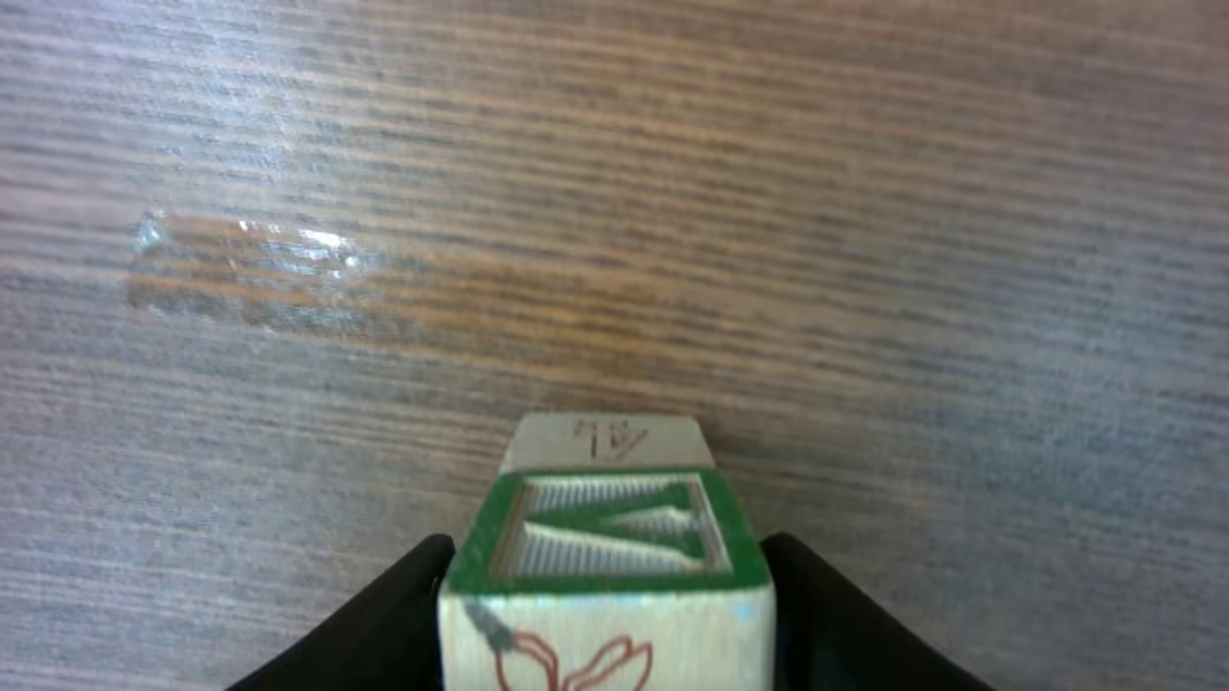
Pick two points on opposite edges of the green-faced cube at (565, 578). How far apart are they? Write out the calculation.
Actual size ≈ 3.4 cm
Opposite edges: (446, 578), (769, 578)
Size in the image = 769 − 446 = 323 px
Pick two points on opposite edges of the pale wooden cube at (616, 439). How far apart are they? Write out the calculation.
Actual size ≈ 3.1 cm
Opposite edges: (510, 442), (700, 437)
Size in the image = √((700 − 510)² + (442 − 437)²) = 190 px
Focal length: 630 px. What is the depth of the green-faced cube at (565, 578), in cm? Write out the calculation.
Depth = focal length × actual size / size in the image = 630 × 3.4 / 323 = 6.6 cm
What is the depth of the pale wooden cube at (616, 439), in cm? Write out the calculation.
Depth = focal length × actual size / size in the image = 630 × 3.1 / 190 = 10.3 cm
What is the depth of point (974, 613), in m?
0.120
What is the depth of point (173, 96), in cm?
10.4
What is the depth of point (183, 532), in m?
0.119
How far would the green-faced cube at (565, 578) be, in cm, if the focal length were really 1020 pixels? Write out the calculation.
Depth = focal length × actual size / size in the image = 1020 × 3.4 / 323 = 10.7 cm
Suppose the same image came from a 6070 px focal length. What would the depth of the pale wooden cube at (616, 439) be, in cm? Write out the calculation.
Depth = focal length × actual size / size in the image = 6070 × 3.1 / 190 = 99.0 cm
